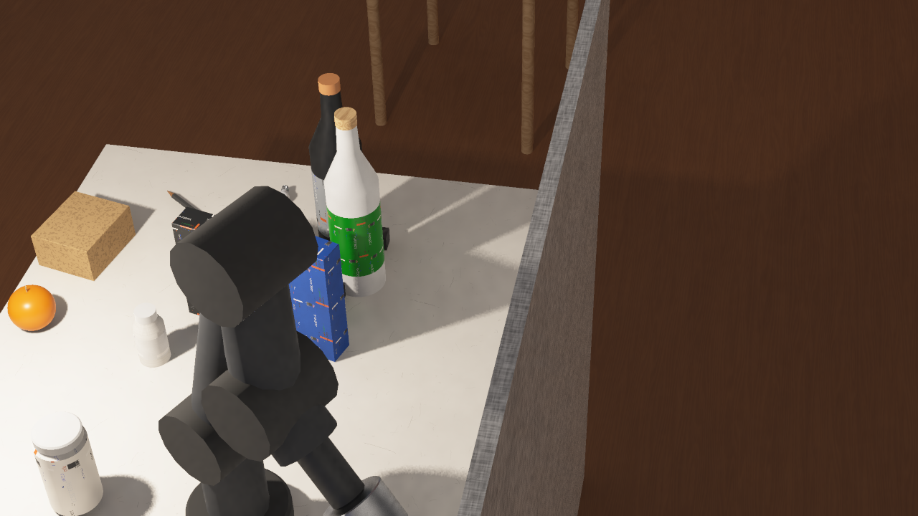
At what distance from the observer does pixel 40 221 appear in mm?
3342

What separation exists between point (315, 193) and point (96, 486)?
54.5 centimetres

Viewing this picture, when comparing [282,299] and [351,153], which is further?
[351,153]

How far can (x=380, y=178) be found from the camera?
7.613 feet

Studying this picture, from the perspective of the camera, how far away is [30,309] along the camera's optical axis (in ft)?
6.673

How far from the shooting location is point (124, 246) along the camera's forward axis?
2.206 meters

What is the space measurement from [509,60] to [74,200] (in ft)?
5.909

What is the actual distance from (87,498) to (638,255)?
167.4 centimetres

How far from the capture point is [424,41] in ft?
12.715

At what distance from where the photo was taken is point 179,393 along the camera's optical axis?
197.6 cm

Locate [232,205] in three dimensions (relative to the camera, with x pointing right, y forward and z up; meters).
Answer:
(-0.225, 1.439, 0.052)

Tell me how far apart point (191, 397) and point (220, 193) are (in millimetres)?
697

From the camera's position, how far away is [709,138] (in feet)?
11.561

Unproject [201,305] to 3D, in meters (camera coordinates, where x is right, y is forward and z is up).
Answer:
(-0.256, 1.442, -0.047)

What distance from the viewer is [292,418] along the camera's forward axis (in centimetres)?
152.1

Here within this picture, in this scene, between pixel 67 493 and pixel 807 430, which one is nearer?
pixel 67 493

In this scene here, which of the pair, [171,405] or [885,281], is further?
[885,281]
